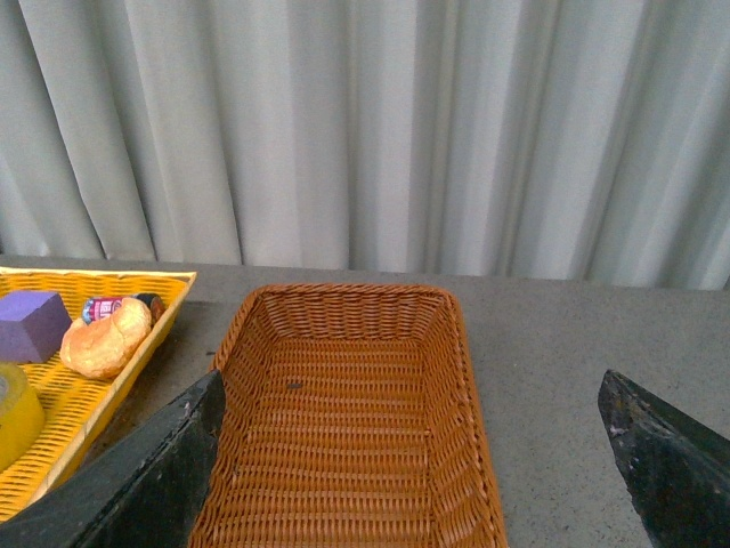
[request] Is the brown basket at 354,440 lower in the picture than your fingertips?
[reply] yes
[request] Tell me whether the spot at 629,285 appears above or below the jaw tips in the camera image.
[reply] above
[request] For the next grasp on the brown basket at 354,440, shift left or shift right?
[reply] left
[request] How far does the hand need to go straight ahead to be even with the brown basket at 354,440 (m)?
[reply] 0.207 m
